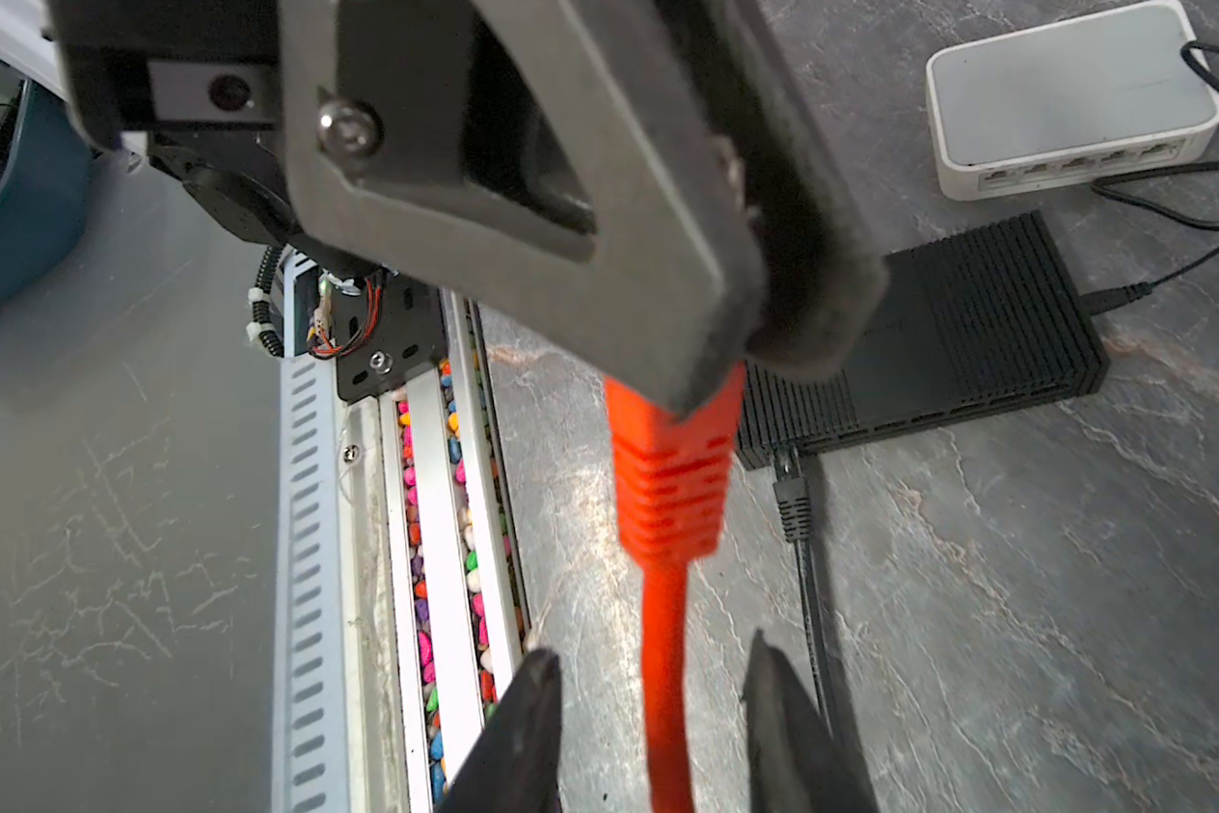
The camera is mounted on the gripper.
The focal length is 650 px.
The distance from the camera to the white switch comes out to 28.4 cm.
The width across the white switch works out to 7.3 cm.
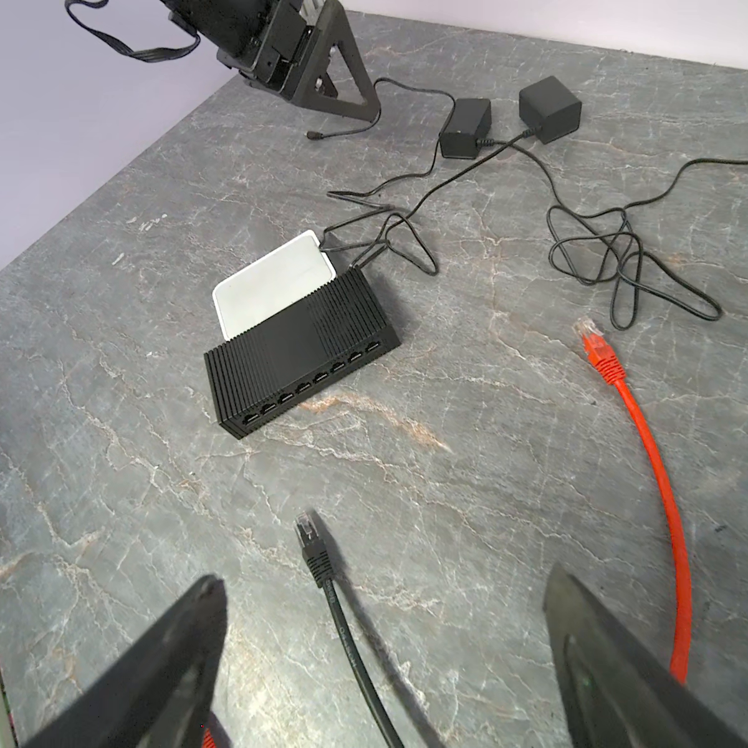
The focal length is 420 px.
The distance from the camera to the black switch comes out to 30.4 cm.
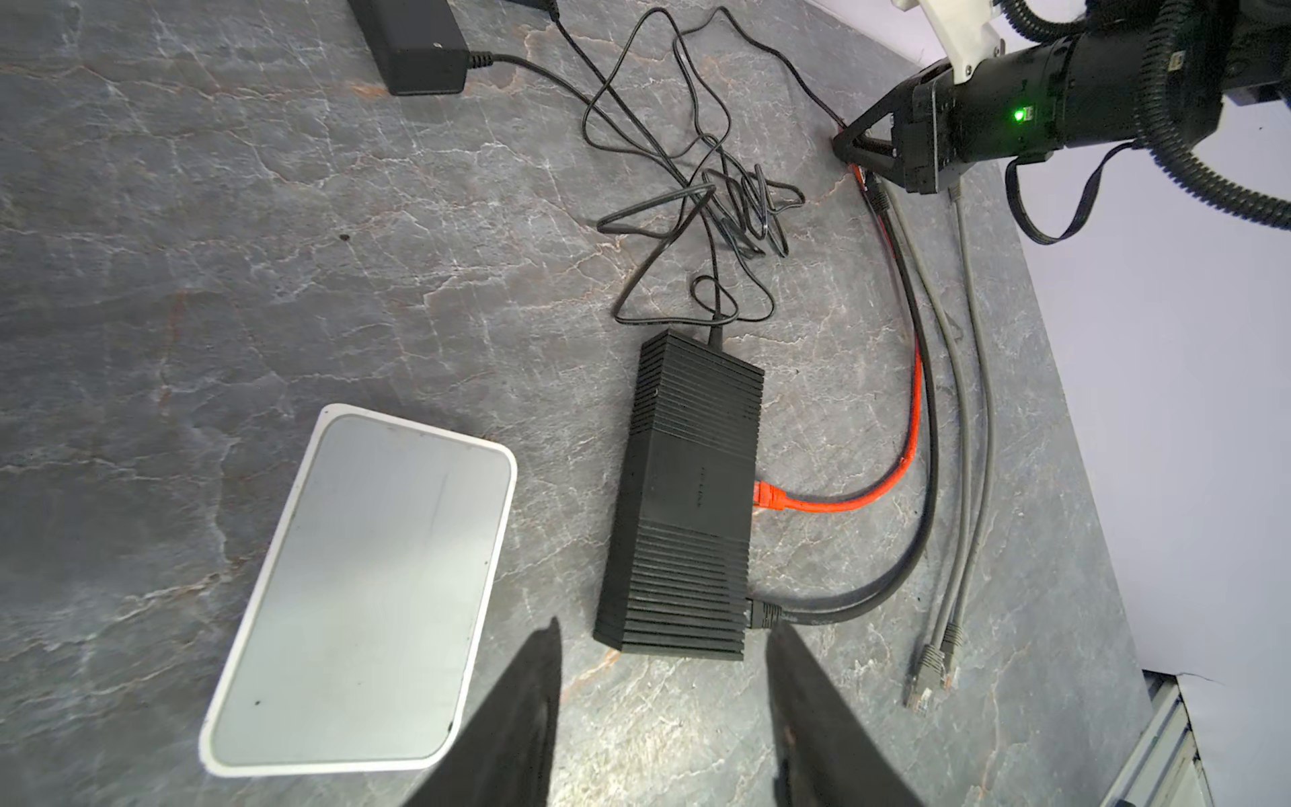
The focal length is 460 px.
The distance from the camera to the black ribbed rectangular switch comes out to 21.7 cm.
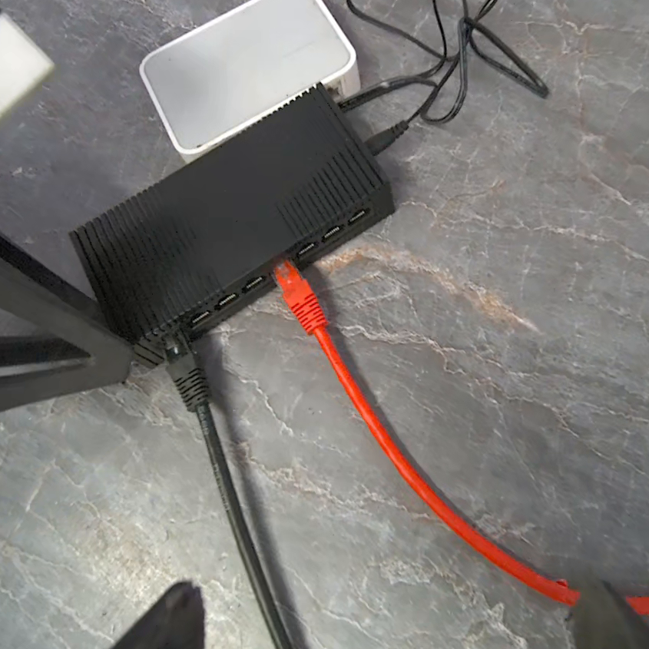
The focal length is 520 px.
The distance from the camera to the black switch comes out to 23.8 cm.
